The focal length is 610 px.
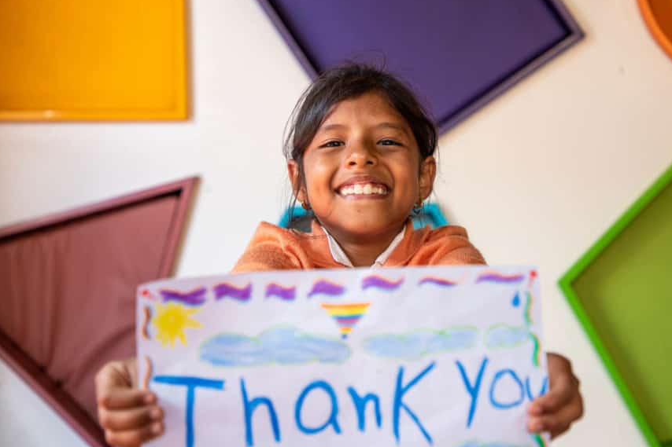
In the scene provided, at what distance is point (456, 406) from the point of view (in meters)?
0.47

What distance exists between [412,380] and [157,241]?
84 centimetres

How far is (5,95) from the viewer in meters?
1.22

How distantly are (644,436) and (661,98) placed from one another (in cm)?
68

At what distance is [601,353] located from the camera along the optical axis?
1.20m

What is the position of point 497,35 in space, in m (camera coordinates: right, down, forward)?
(0.32, -0.37, 1.21)

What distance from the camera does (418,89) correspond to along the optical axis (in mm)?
1184

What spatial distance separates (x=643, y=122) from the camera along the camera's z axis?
1.23 meters

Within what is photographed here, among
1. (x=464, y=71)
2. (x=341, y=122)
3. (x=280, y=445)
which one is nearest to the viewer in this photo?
(x=280, y=445)

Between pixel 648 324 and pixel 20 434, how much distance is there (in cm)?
126

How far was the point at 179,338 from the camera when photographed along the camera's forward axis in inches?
18.3

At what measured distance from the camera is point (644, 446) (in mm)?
1233

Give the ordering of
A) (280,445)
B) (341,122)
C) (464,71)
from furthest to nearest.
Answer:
1. (464,71)
2. (341,122)
3. (280,445)

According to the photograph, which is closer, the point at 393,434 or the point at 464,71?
the point at 393,434

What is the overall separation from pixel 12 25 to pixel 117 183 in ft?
1.22

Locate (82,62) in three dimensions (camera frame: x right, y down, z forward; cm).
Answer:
(-50, -32, 122)

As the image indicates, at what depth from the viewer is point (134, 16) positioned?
1211 millimetres

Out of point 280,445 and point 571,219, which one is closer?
point 280,445

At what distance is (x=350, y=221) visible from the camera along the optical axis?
2.22ft

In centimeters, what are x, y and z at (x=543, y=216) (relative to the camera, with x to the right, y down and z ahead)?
(42, -1, 123)

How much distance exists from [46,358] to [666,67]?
53.5 inches

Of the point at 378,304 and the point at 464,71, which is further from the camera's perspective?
the point at 464,71

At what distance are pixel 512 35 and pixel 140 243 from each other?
2.75 ft
